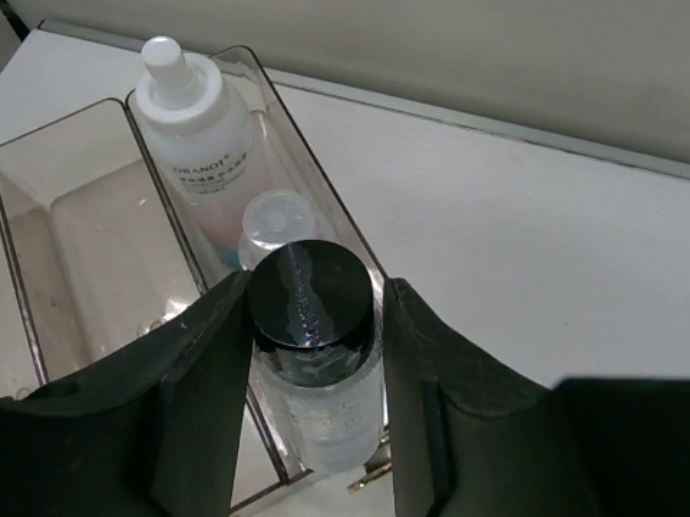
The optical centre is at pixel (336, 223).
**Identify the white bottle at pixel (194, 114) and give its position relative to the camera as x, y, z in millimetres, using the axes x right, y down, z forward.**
-52, -40, 205

